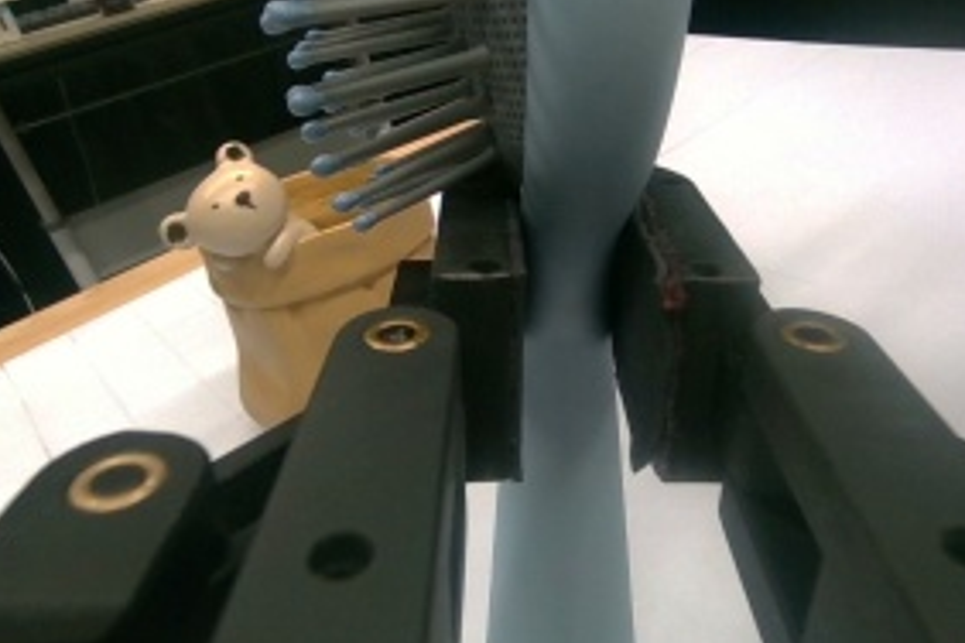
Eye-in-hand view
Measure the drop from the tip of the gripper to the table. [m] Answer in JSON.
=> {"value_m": 0.114}
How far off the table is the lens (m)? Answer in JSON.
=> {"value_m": 0.165}
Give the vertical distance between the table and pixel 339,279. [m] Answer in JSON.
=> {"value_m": 0.062}
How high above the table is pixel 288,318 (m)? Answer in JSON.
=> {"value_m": 0.056}
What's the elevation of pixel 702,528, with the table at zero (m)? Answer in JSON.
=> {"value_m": 0.000}
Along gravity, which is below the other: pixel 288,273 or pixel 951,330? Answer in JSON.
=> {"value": "pixel 951,330"}
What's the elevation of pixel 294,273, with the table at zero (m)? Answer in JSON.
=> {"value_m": 0.069}
